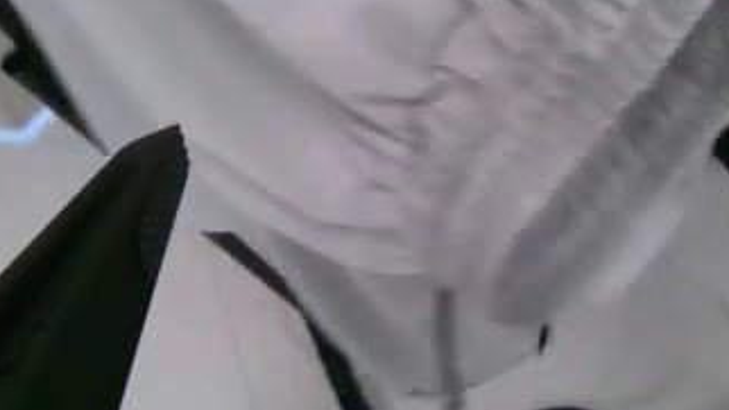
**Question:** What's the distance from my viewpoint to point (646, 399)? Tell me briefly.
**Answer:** In this image, the depth of point (646, 399) is roughly 1052mm.

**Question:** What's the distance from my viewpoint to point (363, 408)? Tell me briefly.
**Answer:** In this image, the depth of point (363, 408) is roughly 1129mm.

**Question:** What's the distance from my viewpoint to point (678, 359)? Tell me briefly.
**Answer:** In this image, the depth of point (678, 359) is roughly 1064mm.

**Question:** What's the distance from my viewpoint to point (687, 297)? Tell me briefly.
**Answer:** In this image, the depth of point (687, 297) is roughly 1094mm.

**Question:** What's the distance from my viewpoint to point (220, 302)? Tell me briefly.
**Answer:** In this image, the depth of point (220, 302) is roughly 1283mm.

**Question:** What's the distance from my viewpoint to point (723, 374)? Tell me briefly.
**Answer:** In this image, the depth of point (723, 374) is roughly 1041mm.

